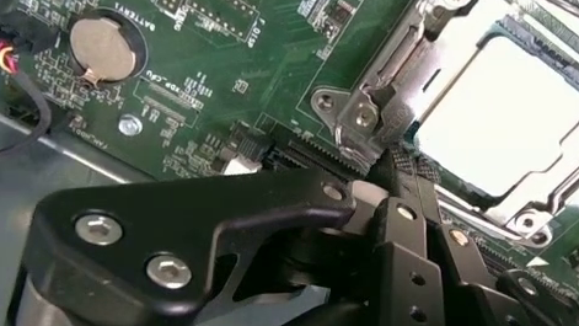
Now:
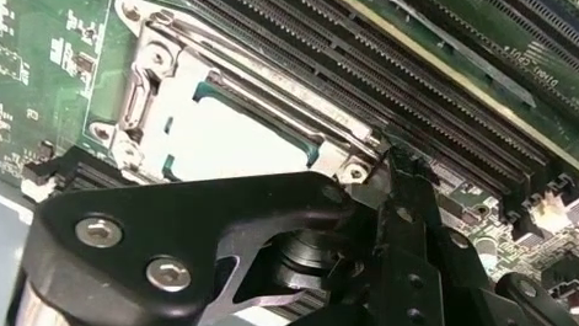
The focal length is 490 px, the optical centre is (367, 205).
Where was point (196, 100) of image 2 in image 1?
[479, 45]
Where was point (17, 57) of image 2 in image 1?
[255, 11]
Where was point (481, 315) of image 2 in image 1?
on the gripper
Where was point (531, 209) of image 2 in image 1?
out of view
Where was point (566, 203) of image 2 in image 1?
out of view
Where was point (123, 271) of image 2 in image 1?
on the gripper
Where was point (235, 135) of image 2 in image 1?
[514, 85]
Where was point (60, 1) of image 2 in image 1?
out of view
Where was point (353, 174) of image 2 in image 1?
out of view
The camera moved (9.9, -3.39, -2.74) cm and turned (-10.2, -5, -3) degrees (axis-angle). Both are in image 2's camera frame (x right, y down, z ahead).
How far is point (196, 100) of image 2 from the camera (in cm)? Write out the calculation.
Match in image 1: (479, 45)
Lens distortion: small
Corrected for the turn = (479, 45) rotated by (10.2, 5, 3) degrees = (548, -56)
Shift in x = 548 - 196 = 352 px
Pixels from centre = 548 - 367 = 181 px
Depth = (focal length * move right - pixels from centre * move ahead) / shift = (490 * 9.9 - 181 * (-2.74)) / 352 = (4851 - (-495.94)) / 352 = 5346.94 / 352 = 15.2 cm
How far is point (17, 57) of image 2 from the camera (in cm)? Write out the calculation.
Match in image 1: (255, 11)
Lens distortion: small
Corrected for the turn = (255, 11) rotated by (10.2, 5, 3) degrees = (304, -100)
Shift in x = 304 - 17 = 287 px
Pixels from centre = 304 - 367 = -63 px
Depth = (focal length * move right - pixels from centre * move ahead) / shift = (490 * 9.9 - (-63) * (-2.74)) / 287 = (4851 - 172.62) / 287 = 4678.38 / 287 = 16.3 cm
